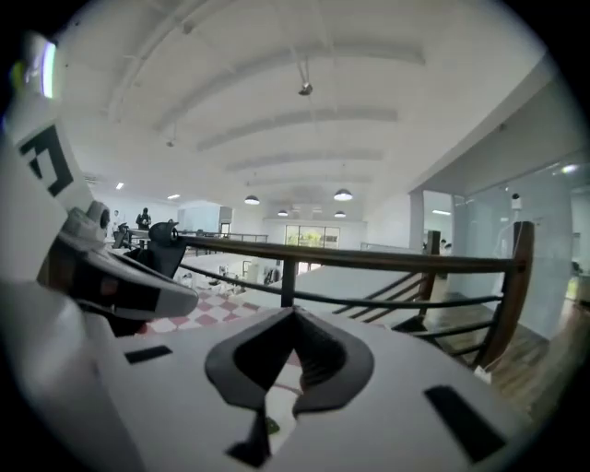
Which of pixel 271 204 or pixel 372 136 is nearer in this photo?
pixel 372 136

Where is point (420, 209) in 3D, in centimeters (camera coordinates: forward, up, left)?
(243.4, 59.7, -273.0)

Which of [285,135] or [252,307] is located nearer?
[252,307]

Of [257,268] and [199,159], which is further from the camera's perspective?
[257,268]

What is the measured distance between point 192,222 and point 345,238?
294.20 inches

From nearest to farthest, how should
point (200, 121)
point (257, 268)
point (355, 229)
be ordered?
point (200, 121) < point (355, 229) < point (257, 268)

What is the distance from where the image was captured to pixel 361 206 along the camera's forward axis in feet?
18.623

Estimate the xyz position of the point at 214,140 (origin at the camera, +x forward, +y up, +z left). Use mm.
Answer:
(3155, 2745, 2346)

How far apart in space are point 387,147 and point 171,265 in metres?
4.684

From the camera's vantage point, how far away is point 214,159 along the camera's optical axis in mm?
4098

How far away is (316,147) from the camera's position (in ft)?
11.344

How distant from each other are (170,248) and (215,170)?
517.2 cm

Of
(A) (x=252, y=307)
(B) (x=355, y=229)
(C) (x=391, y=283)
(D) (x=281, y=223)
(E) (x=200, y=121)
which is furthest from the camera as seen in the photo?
(D) (x=281, y=223)

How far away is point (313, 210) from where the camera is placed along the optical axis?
6.285 m

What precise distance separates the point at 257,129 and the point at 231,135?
792mm

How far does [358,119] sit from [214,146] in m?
3.946

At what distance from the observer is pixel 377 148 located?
3099 millimetres

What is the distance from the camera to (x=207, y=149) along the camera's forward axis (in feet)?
11.504

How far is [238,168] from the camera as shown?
15.329ft

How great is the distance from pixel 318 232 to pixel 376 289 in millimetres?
4685

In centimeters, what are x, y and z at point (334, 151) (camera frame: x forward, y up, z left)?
(355.5, 244.5, -107.3)

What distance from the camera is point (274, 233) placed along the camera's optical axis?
6801mm

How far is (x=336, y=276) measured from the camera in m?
1.858
